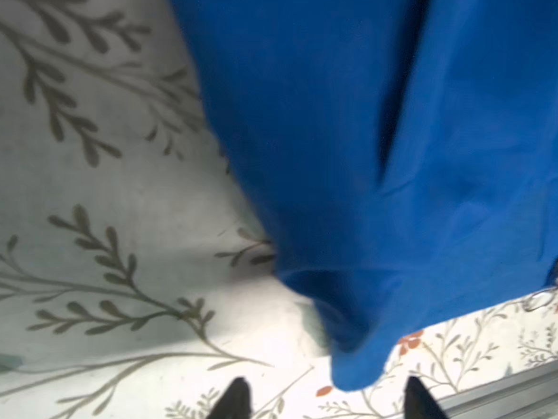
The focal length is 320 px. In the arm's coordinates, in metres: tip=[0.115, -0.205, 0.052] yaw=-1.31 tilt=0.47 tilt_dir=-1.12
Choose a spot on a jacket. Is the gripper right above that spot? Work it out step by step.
Jacket: pixel (410, 125)
Going straight down, the gripper lands at: (282, 317)
Error right in the image ~ 0.018 m
Error up in the image ~ 0.073 m
Image right, in the arm's axes = (cos(yaw), sin(yaw)) = (cos(-1.31), sin(-1.31)) = (0.258, -0.966)
Image up, in the arm's axes = (-sin(yaw), cos(yaw)) = (0.966, 0.258)
Move = error right * image right + error up * image up = 0.018 * (0.258, -0.966) + 0.073 * (0.966, 0.258) = (0.075, 0.001) m
Target = tip + move = (0.115, -0.205) + (0.075, 0.001) = (0.190, -0.204) m
Length of the move = sqrt(0.075**2 + 0.001**2) = 0.075 m
Lined up (within 0.02 m)? 0.075 >= 0.02, so no
